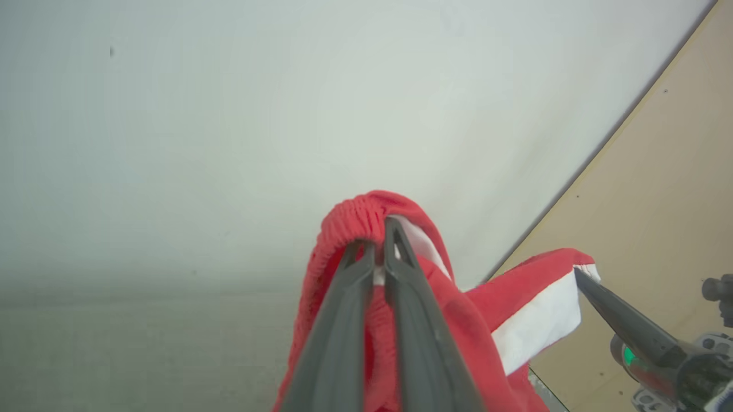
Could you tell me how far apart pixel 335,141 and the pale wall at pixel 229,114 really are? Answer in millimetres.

169

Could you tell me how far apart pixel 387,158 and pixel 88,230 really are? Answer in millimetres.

478

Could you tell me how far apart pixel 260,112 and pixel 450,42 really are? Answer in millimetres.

349

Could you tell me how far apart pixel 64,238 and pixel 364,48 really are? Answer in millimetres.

490

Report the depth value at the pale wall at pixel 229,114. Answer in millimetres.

369

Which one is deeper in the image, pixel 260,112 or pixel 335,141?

pixel 335,141

